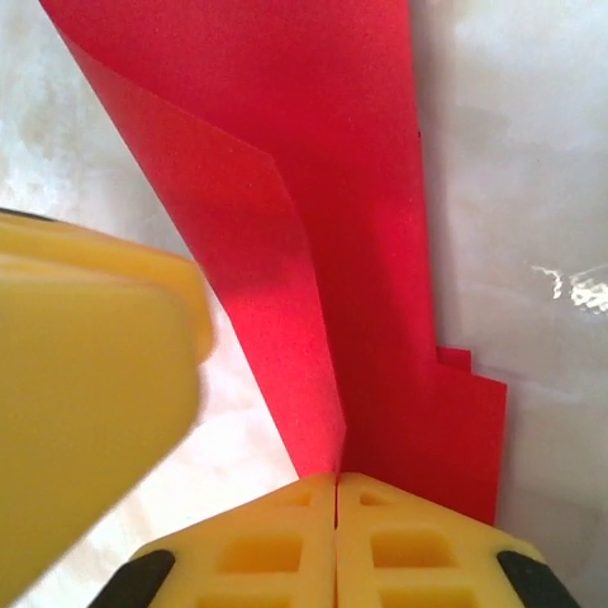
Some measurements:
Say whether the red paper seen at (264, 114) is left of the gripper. Yes
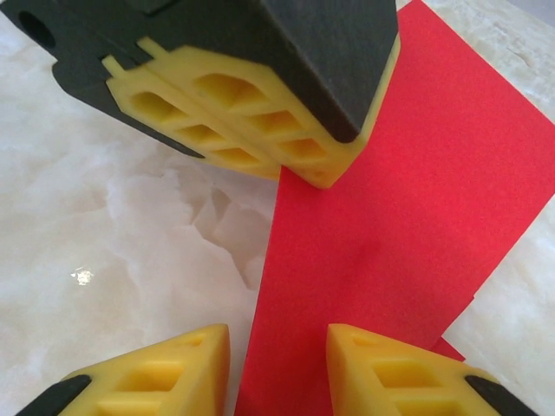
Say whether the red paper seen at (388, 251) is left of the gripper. No
